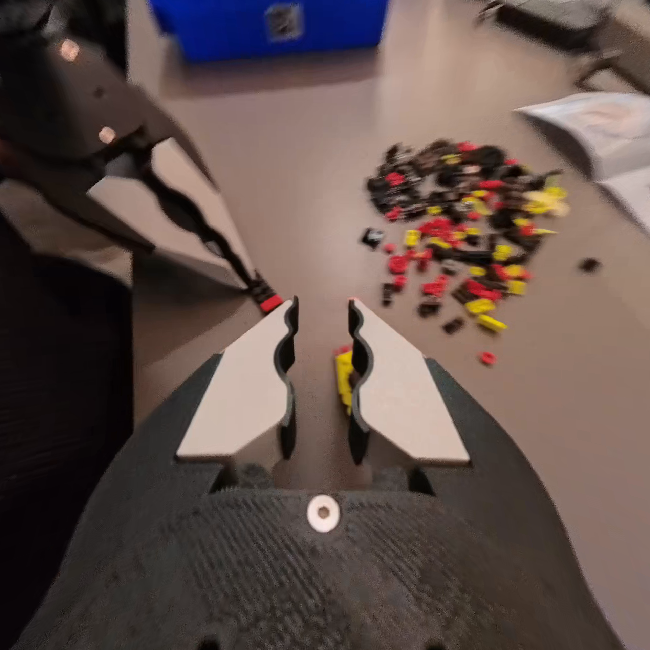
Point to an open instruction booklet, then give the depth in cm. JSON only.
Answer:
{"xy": [598, 130], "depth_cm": 26.4}

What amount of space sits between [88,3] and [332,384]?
106.4 centimetres

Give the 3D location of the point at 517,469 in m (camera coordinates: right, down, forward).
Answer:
(0.043, 0.032, 0.061)

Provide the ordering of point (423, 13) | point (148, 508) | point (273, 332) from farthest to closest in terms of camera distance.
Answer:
point (423, 13) → point (273, 332) → point (148, 508)

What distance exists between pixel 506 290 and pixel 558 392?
0.257 ft

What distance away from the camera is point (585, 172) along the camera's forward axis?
0.269m

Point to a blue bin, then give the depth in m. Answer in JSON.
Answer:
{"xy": [267, 28], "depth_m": 0.340}

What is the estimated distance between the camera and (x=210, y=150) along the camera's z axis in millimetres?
286

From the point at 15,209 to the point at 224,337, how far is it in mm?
232

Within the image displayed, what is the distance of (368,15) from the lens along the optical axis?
1.125ft

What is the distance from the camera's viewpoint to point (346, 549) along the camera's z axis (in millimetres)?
45

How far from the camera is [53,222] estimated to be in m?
0.236

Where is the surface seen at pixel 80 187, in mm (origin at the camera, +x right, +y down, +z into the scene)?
(-131, -73, 146)

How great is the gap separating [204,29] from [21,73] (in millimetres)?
311

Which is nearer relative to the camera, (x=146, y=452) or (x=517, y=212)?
(x=146, y=452)

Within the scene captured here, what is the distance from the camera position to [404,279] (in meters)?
0.213

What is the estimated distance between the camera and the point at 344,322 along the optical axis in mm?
205

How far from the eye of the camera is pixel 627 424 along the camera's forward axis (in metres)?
0.174

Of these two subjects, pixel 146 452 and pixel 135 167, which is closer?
pixel 146 452
